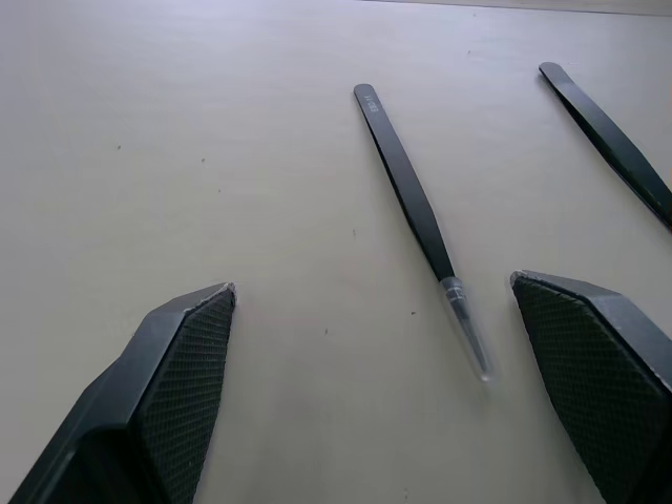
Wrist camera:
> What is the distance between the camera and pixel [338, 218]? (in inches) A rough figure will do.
~5 inches.
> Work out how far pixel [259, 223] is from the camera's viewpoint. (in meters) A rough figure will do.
~0.12 meters.
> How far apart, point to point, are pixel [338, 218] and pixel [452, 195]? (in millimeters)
~36 millimeters.
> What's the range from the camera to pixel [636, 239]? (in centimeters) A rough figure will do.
~11 centimeters.
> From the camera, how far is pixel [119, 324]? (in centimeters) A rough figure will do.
~9 centimeters.
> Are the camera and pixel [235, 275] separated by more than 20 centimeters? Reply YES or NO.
NO.
